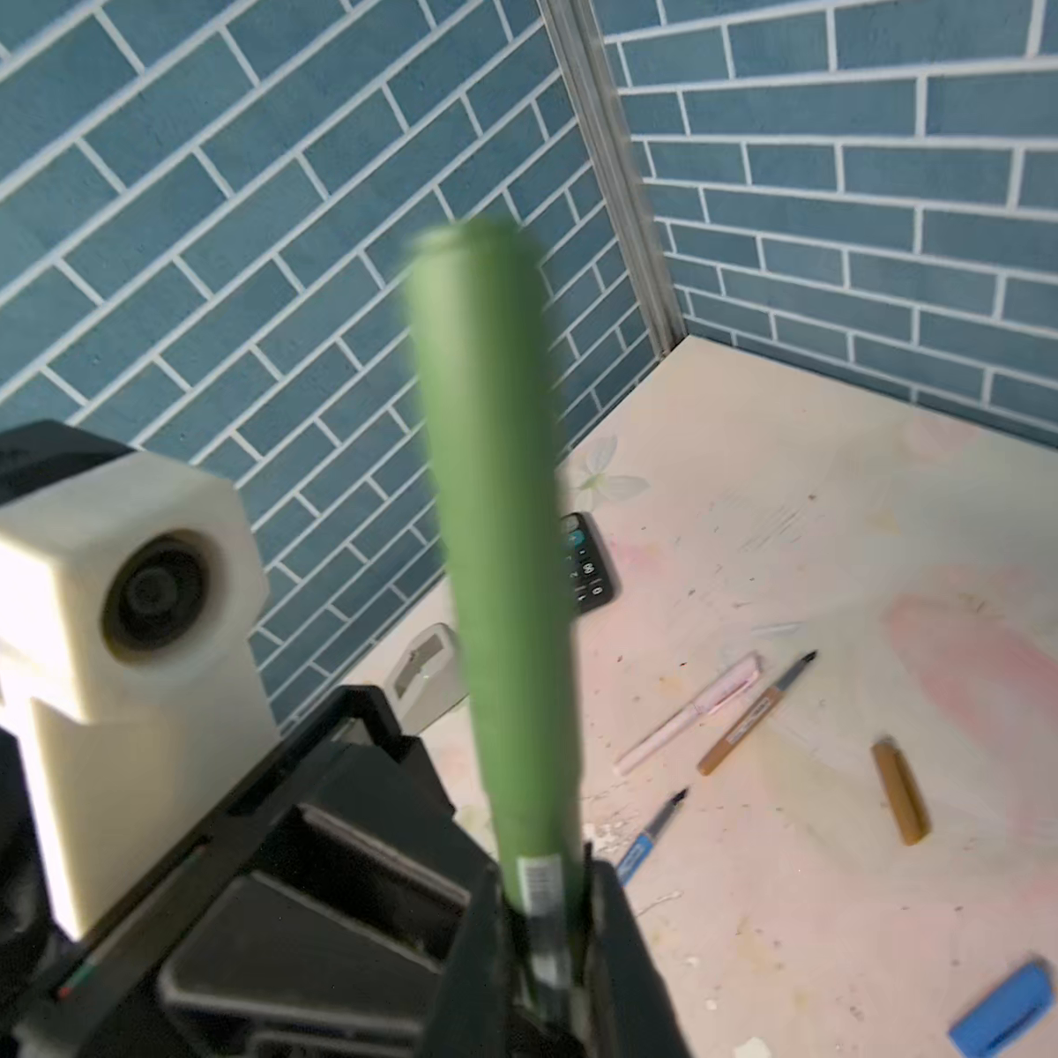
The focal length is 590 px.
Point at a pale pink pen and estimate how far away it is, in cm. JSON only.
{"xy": [740, 677], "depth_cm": 46.9}
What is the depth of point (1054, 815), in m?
0.35
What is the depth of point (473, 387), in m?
0.05
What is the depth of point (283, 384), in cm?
55.4
